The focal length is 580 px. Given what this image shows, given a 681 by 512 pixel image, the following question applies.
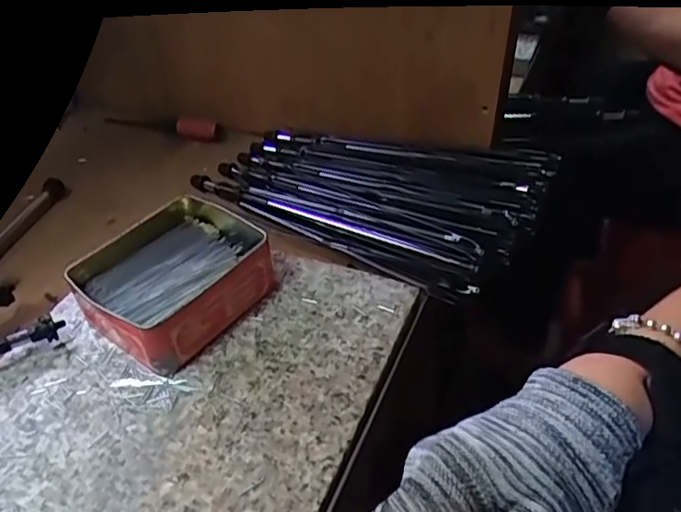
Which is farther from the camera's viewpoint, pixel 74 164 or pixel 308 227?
pixel 74 164

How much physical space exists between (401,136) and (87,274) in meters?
0.324

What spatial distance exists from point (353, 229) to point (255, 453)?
0.687 ft

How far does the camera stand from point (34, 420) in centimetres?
37.6

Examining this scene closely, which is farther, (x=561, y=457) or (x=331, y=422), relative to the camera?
(x=331, y=422)

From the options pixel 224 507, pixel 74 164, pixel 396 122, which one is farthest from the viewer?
pixel 74 164

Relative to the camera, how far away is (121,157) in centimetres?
65.6

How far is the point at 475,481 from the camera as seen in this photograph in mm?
215

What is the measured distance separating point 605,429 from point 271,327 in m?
0.247

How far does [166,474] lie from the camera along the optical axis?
34.4cm

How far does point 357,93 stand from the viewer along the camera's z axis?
55.8 cm

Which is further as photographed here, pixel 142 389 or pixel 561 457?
pixel 142 389

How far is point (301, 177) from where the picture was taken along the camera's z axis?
573 millimetres

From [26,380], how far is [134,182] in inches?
10.79

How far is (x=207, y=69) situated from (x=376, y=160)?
0.849 ft

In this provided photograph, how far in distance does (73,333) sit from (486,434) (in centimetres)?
32.5

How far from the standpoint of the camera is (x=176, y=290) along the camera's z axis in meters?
0.420

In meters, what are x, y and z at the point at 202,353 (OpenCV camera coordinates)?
(-0.097, 0.069, 0.413)

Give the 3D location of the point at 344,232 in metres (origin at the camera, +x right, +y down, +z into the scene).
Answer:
(0.004, -0.020, 0.500)

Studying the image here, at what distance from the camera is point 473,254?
0.432 meters

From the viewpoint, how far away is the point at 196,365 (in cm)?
40.3

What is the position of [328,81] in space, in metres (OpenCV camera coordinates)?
(-0.011, -0.171, 0.575)

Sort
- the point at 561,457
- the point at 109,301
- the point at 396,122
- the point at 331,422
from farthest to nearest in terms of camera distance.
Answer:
1. the point at 396,122
2. the point at 109,301
3. the point at 331,422
4. the point at 561,457
